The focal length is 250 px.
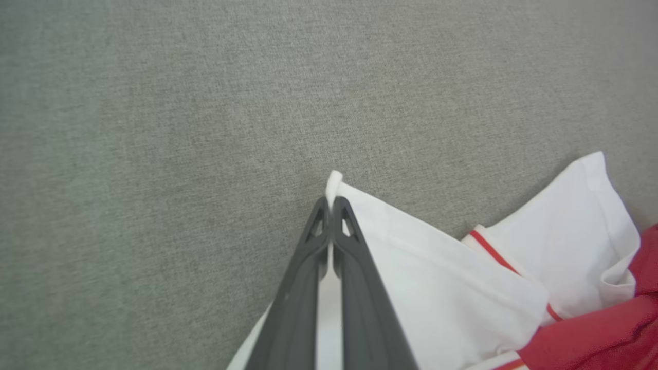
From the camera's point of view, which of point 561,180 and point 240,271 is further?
point 561,180

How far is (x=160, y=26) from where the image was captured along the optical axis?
0.13 m

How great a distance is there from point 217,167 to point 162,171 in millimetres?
24

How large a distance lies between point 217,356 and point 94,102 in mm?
130

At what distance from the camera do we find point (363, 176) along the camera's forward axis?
0.13 meters

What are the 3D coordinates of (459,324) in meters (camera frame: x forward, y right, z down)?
(0.118, 0.064, 0.071)

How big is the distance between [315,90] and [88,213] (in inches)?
4.73

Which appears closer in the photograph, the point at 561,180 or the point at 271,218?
the point at 271,218

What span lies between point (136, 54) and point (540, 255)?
0.789 feet

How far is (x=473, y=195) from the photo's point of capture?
0.14 metres

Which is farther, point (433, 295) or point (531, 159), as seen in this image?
point (531, 159)

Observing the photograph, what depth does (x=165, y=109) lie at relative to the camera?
12.1cm

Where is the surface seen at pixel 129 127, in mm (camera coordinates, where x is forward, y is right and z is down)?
(117, -92, -24)

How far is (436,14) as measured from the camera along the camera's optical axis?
166 mm

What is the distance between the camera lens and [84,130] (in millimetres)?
113

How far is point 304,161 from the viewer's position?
0.418 ft

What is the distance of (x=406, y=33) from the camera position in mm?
157

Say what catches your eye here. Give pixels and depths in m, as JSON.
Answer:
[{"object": "white sleeve", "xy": [437, 288], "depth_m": 0.120}]
